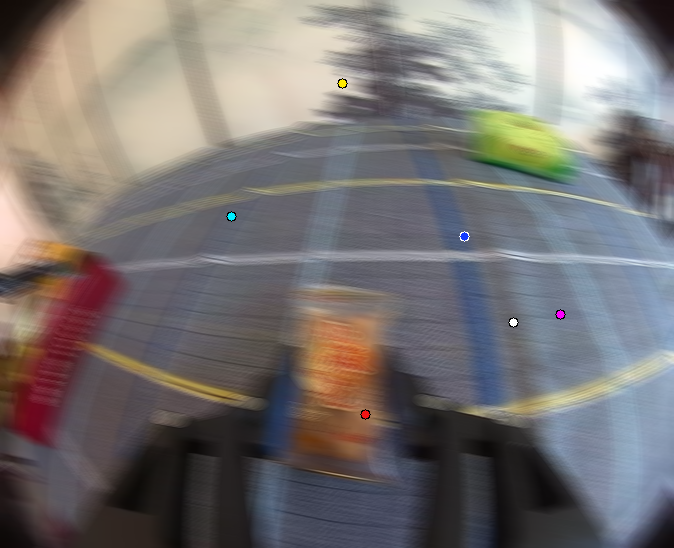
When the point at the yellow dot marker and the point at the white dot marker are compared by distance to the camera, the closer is the point at the white dot marker.
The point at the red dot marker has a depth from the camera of 9.9 cm.
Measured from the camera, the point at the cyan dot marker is 25.2 cm away.
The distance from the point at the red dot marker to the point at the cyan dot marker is 23.5 cm.
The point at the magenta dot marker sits 12.3 cm from the camera.
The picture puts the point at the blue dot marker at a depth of 18.1 cm.
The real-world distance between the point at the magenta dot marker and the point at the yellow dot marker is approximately 64.3 cm.
